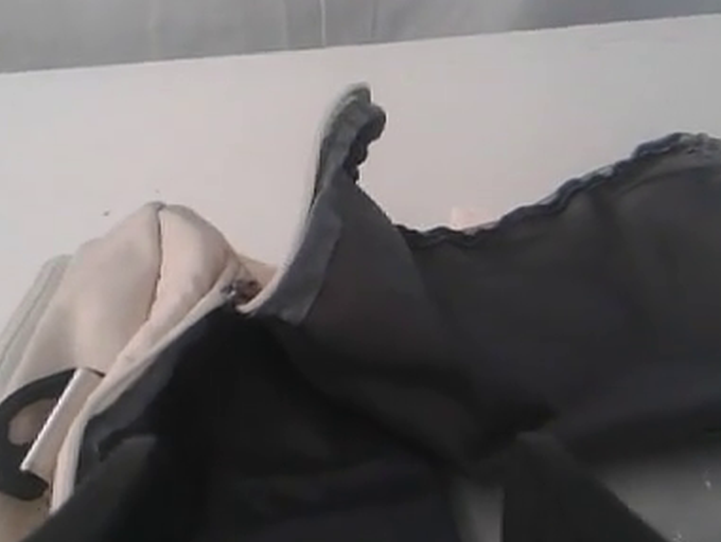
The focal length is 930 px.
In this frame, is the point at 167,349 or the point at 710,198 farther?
the point at 710,198

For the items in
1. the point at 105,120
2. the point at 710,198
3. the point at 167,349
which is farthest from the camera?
the point at 105,120

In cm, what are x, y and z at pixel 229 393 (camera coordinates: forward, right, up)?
(32.2, -4.5, -4.2)

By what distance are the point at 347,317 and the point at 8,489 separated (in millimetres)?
114

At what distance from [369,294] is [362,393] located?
4.0cm

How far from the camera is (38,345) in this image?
307 mm

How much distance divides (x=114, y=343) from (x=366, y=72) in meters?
0.49

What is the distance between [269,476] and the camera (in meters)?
0.31

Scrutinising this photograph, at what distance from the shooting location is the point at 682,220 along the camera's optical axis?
0.47 metres

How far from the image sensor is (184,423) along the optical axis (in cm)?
30.4

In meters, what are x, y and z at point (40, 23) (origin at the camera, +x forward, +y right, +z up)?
(0.805, -0.280, 0.216)

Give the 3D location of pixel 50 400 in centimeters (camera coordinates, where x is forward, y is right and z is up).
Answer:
(28.5, -9.6, -4.0)

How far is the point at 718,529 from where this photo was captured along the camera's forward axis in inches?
14.61

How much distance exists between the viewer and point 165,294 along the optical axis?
310 mm

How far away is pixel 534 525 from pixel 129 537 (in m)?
0.04

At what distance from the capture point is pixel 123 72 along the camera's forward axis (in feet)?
2.46

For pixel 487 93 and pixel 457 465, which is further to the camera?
pixel 487 93

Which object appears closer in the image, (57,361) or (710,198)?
(57,361)

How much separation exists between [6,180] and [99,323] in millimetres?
382

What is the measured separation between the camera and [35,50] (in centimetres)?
82.0

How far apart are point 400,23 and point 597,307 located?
19.12 inches

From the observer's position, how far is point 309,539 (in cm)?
28.9

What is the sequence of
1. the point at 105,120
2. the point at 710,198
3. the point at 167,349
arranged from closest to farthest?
1. the point at 167,349
2. the point at 710,198
3. the point at 105,120
